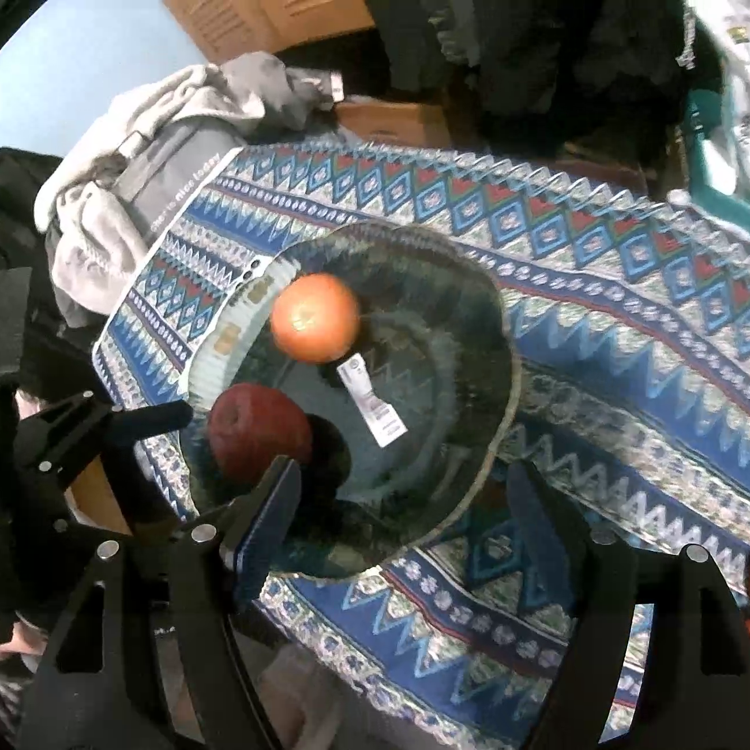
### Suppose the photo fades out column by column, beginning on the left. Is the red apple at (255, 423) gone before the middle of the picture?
yes

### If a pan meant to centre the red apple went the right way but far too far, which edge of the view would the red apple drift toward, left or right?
right

